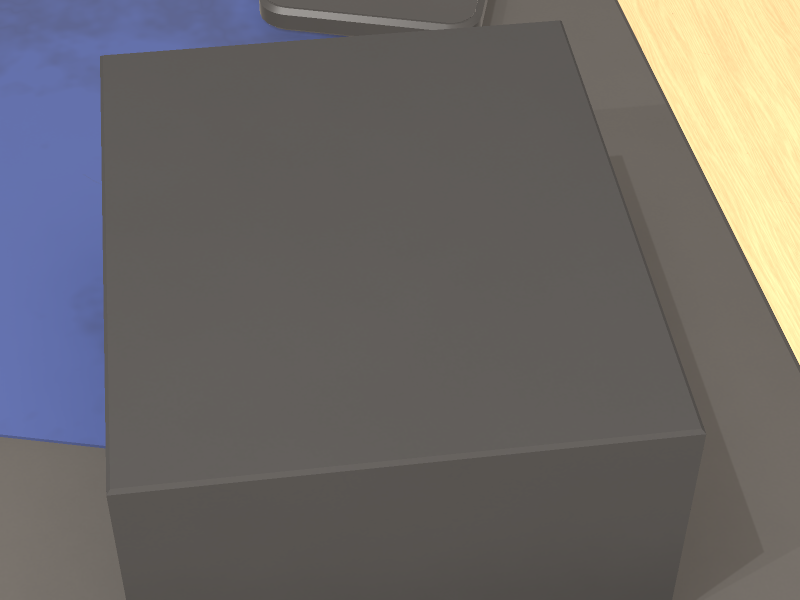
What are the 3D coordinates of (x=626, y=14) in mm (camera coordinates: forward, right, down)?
(2120, 288, -364)

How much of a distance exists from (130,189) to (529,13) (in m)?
0.19

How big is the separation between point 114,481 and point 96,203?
16.0cm

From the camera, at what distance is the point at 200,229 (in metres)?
0.35

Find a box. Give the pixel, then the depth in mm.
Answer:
(382, 328), 332 mm

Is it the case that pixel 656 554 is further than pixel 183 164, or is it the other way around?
pixel 183 164

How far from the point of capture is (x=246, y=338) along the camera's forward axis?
329 millimetres

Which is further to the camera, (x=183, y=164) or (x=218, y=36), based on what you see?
(x=218, y=36)

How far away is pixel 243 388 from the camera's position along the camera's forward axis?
320mm

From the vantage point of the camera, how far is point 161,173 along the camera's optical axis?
365mm

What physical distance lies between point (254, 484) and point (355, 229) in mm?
70

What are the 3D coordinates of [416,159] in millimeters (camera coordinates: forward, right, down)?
(369, 4, -31)

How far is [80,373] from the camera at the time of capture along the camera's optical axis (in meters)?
0.41

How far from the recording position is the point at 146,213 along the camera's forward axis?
0.35 meters

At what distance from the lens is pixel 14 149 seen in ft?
1.52

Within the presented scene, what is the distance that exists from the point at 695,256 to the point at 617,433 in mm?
135

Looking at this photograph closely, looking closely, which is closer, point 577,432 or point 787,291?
point 577,432

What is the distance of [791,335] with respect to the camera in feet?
5.64
